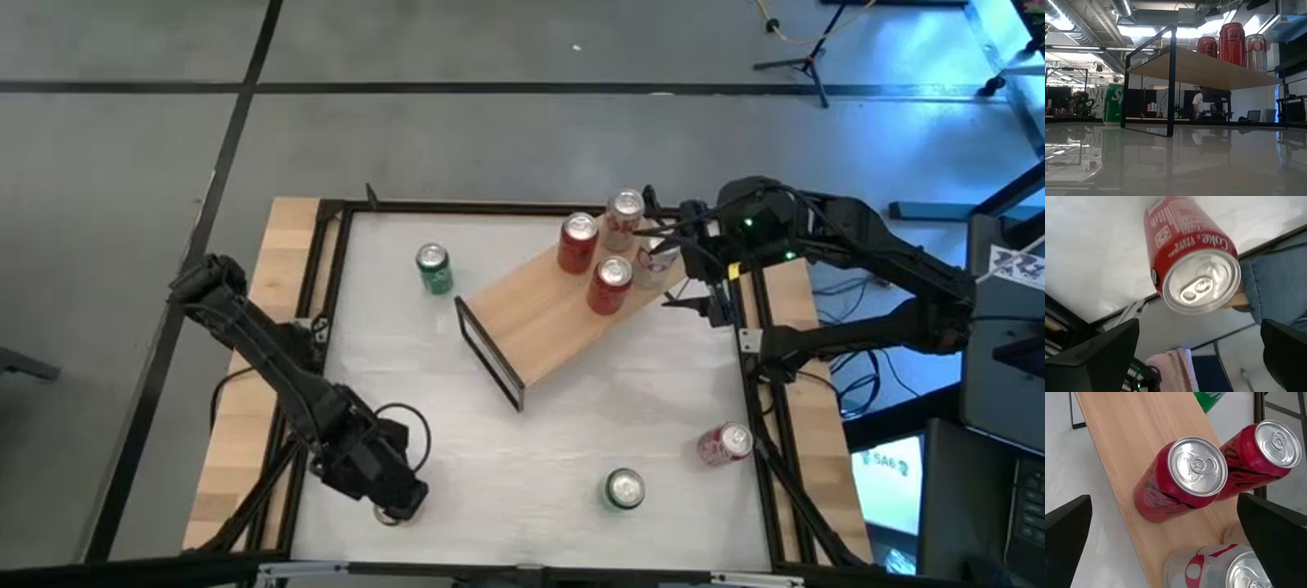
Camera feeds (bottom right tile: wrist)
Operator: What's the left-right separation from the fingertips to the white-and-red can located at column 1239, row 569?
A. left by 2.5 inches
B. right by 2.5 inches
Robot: B.
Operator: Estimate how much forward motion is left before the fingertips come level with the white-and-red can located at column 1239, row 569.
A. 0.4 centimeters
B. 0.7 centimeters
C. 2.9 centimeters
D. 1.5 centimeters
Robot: C.
